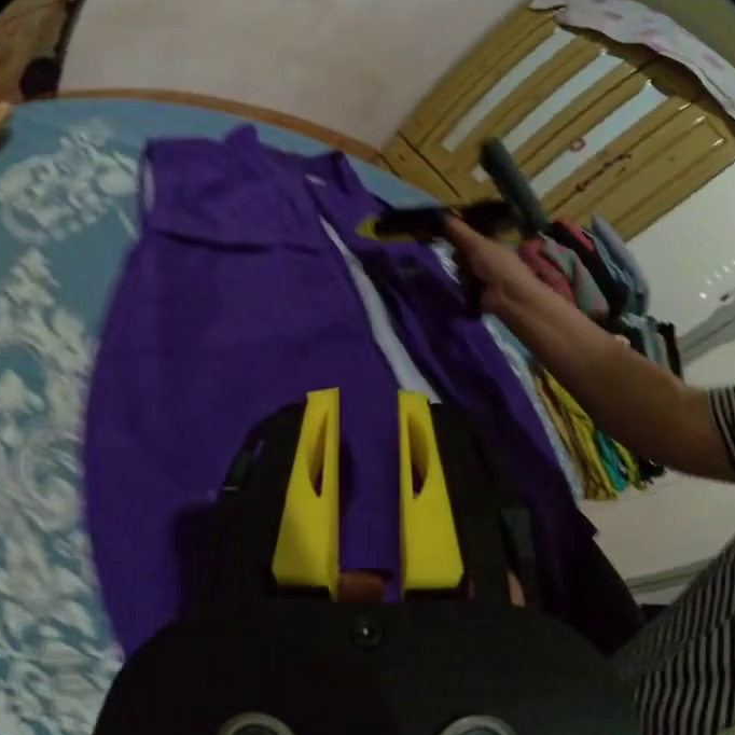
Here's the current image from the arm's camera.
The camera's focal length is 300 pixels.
The photo places the spot at x=327, y=309 at a depth of 35.8 cm.
From the lens, the spot at x=354, y=223 is about 47.9 cm away.
The depth of the spot at x=591, y=477 minus the depth of the spot at x=301, y=220 comes out to 13.3 cm.
The camera depth at the spot at x=434, y=613 is 4.4 cm.
From the spot at x=354, y=223 to the spot at x=282, y=237 it is 15.4 cm.
